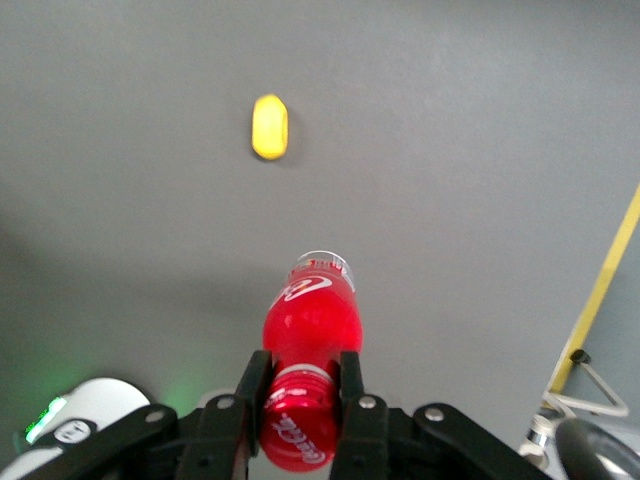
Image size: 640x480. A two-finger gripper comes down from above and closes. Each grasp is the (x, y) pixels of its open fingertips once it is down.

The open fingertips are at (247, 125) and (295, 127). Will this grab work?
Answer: Yes

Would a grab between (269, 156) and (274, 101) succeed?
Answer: No

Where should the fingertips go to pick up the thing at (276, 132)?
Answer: [[248, 126], [294, 129]]

